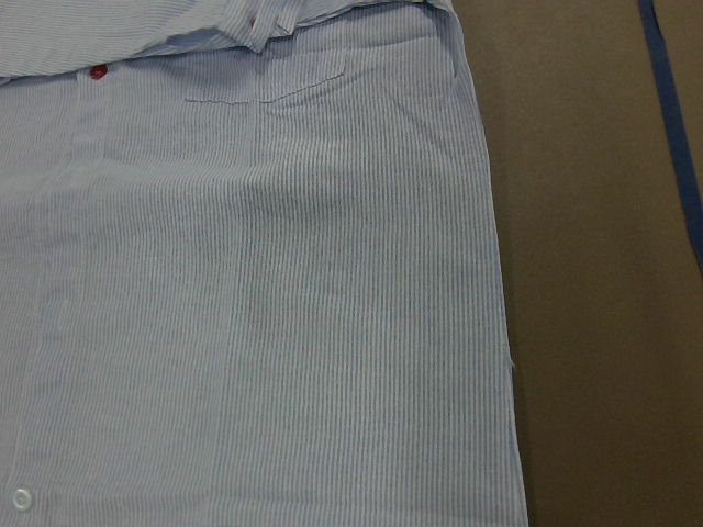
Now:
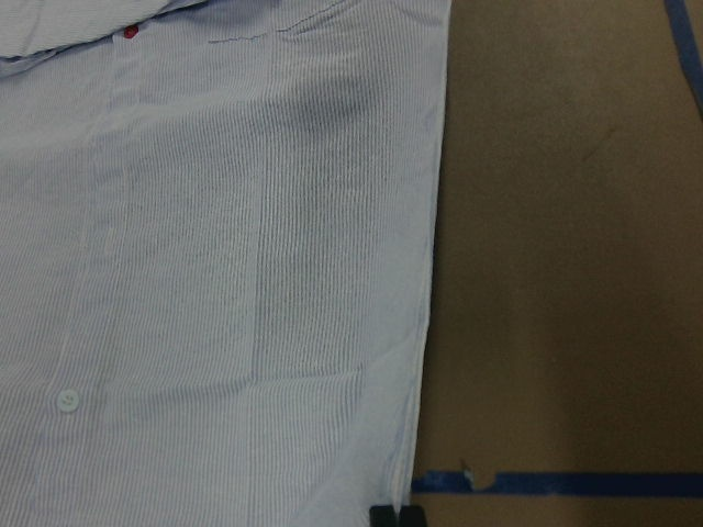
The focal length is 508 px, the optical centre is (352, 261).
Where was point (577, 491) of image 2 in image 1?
out of view
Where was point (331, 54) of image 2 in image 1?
[318, 138]
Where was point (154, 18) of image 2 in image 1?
[125, 61]
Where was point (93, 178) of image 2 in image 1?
[47, 239]
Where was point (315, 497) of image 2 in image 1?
out of view
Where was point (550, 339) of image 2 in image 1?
out of view
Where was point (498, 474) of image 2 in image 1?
out of view
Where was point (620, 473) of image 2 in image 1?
out of view
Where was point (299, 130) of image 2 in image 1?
[279, 219]
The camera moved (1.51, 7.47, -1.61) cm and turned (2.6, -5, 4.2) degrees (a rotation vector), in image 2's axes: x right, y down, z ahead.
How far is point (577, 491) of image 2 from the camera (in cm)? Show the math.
In image 1: out of view, so can't triangulate
Depth by eye ≈ 22.4 cm
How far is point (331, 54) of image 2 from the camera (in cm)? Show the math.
In image 1: (318, 138)
Lens distortion: small
With the camera's turn undone = (318, 138) rotated by (-2.6, 5, -4.2) degrees = (355, 164)
Parallax in y = 164 - 54 = 110 px
Pixels from centre = 164 - 261 = -97 px
Depth = (focal length · move down - pixels from centre · move ahead) / parallax = (508 · 7.47 - (-97) · (-1.61)) / 110 = (3794.76 - 156.17) / 110 = 3638.59 / 110 = 33.1 cm
